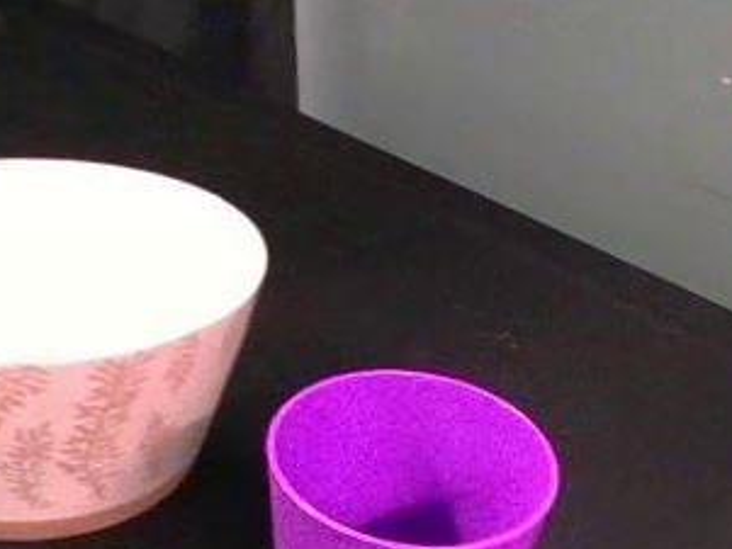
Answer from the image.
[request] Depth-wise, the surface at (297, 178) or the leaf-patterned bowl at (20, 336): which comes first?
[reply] the leaf-patterned bowl at (20, 336)
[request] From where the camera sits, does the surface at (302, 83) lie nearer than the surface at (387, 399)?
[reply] no
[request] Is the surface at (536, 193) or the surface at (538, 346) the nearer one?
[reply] the surface at (538, 346)
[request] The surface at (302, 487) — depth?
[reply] around 238 mm
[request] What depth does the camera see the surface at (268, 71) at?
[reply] around 955 mm
